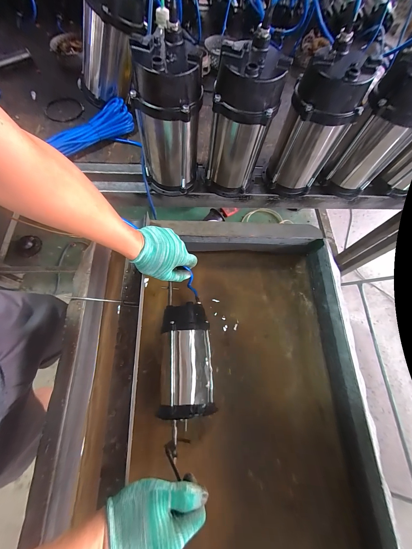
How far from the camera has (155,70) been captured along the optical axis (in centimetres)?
31.4

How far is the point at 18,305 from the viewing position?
19.36 inches

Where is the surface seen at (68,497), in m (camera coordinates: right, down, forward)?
(-0.236, 0.383, 0.366)

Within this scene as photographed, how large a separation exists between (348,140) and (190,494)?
0.719m

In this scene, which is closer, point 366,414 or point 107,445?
point 107,445

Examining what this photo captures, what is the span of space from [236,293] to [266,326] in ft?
0.407

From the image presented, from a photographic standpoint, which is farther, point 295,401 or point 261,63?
point 295,401

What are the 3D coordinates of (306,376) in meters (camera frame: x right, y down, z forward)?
(0.254, 0.258, 0.539)

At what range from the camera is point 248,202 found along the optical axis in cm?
58.9

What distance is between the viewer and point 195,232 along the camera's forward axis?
1.679 ft

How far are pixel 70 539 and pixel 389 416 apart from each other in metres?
1.381

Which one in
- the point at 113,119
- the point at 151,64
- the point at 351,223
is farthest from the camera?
the point at 351,223

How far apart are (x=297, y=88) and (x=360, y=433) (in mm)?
662

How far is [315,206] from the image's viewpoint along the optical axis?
0.605 metres

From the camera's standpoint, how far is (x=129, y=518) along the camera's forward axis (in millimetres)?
253

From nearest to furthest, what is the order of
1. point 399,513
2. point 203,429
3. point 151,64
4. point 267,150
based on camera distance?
1. point 151,64
2. point 203,429
3. point 267,150
4. point 399,513

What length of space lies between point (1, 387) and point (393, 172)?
100.0cm

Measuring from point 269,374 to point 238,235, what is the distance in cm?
37.6

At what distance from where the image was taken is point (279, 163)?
0.515m

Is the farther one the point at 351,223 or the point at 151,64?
the point at 351,223

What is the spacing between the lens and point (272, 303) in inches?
25.02

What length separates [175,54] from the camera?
324mm

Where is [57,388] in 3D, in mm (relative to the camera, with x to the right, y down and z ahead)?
(-264, 204, 381)
